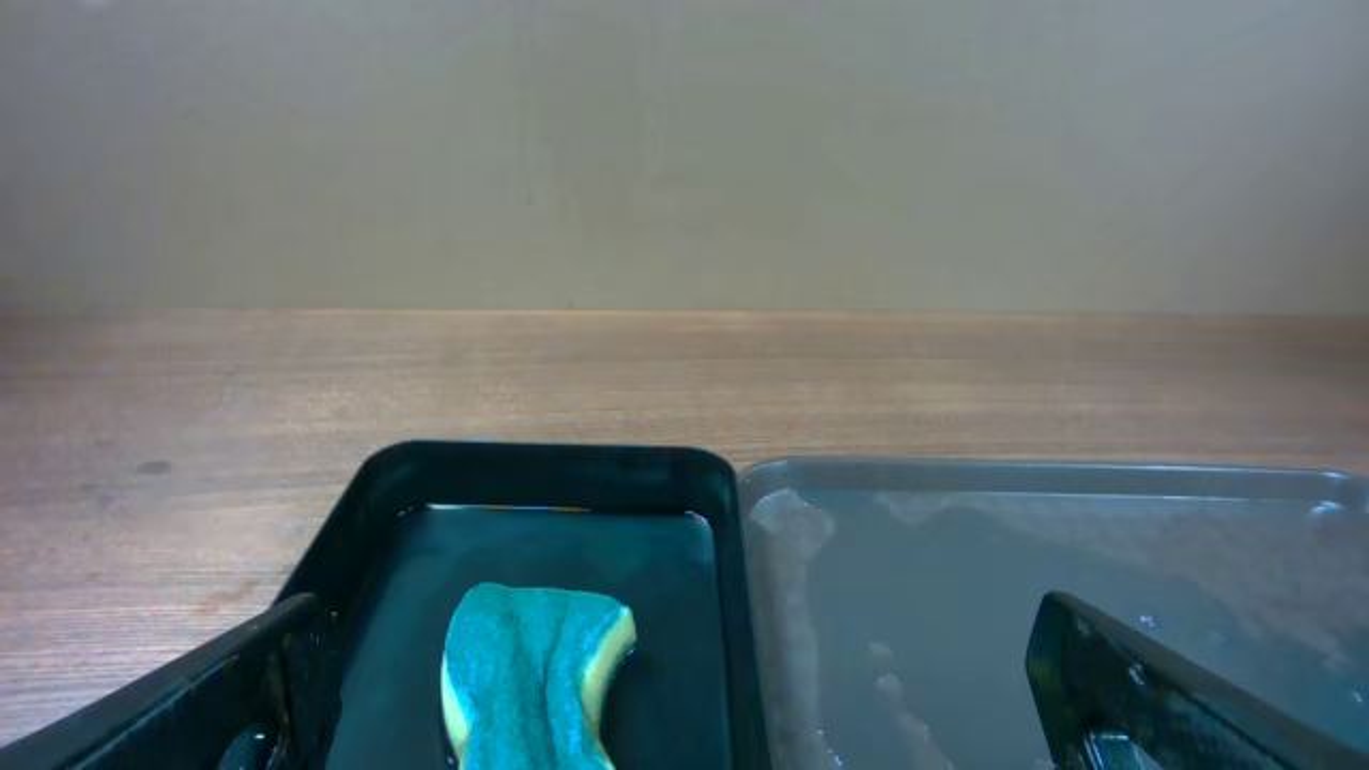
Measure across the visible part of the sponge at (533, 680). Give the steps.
Real span ≈ 6.0 cm
Opposite edges: (441, 674), (607, 686)
Span in pixels = √((607 − 441)² + (686 − 674)²) = 166 px
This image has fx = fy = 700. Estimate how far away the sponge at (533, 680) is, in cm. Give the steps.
Distance from the camera = focal length × real span / span in pixels = 700 × 6.0 / 166 = 25.3 cm
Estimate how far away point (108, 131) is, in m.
0.50
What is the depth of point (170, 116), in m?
0.50
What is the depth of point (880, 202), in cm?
58.6
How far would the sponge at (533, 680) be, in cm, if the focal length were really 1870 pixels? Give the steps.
Distance from the camera = focal length × real span / span in pixels = 1870 × 6.0 / 166 = 67.6 cm
